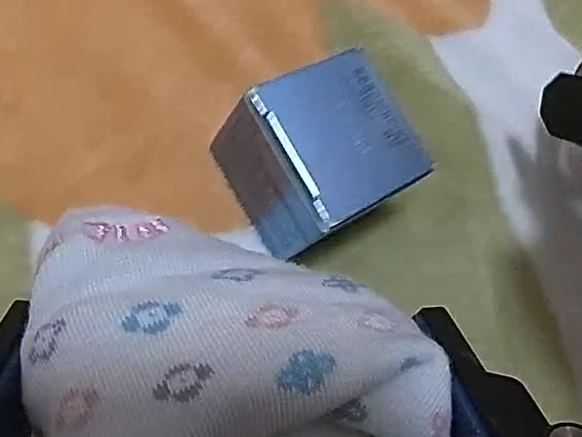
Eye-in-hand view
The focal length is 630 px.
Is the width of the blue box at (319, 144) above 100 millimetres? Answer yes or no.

no

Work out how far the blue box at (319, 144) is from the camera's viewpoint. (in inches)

5.6

